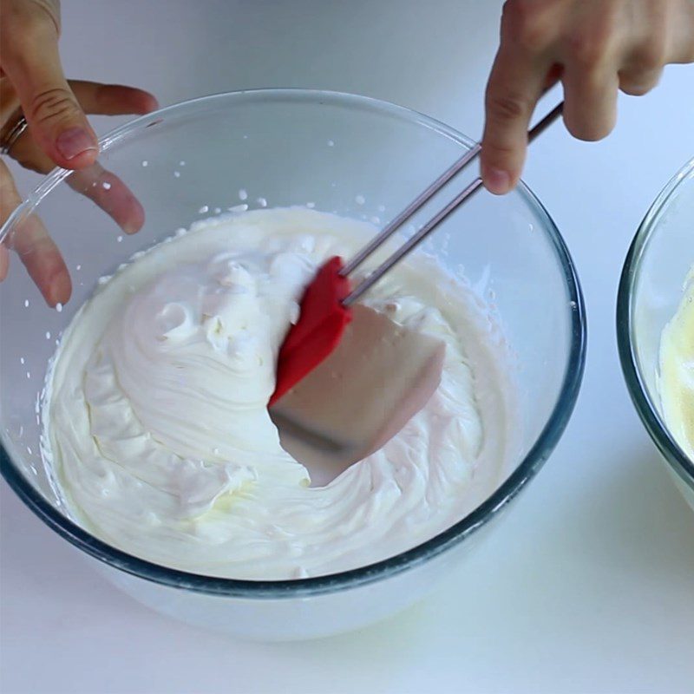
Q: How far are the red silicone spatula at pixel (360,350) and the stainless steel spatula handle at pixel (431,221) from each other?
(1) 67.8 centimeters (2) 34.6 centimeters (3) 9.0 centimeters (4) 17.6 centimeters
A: (3) 9.0 centimeters
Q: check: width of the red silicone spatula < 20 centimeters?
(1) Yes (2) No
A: (1) Yes
